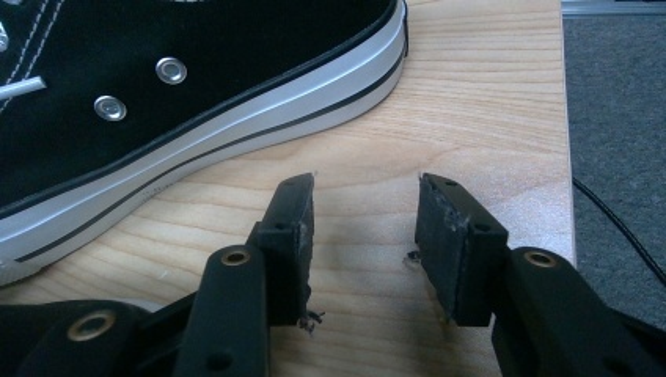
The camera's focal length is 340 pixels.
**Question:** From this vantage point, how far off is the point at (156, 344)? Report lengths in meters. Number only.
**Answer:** 0.063

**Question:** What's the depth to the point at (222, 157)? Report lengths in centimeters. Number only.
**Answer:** 14.4

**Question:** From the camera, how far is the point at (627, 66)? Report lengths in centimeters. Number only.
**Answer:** 87.3

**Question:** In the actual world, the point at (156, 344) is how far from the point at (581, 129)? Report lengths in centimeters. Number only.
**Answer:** 99.0

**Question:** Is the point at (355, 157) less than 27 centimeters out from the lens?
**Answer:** Yes.

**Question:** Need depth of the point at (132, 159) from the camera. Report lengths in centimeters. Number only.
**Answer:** 11.8

